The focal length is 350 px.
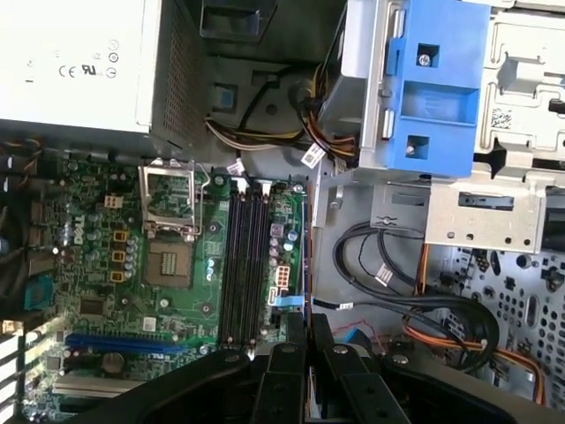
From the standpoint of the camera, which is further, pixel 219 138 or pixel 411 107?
pixel 219 138

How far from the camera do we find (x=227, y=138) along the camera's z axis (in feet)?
1.01

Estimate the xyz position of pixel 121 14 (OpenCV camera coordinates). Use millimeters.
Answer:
(-80, -99, 170)

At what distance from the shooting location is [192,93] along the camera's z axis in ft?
0.81

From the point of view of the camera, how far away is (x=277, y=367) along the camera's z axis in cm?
10.0

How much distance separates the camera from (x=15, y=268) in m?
0.26

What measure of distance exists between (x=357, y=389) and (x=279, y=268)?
22.6cm

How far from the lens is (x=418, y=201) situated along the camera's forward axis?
0.914 ft

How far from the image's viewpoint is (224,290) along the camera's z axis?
1.036ft

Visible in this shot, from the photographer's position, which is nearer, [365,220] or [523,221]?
[523,221]

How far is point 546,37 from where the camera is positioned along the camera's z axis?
17.4 cm

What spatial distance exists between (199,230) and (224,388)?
0.23 meters

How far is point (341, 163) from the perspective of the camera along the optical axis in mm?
290

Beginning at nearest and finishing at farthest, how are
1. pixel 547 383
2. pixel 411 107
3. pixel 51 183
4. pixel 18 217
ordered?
pixel 411 107 → pixel 547 383 → pixel 18 217 → pixel 51 183

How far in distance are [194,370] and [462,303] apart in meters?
0.25

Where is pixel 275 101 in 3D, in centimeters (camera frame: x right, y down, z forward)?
(-0.7, -10.7, 32.4)

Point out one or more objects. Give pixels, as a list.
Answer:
- ram (306, 266)

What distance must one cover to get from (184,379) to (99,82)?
0.491 ft
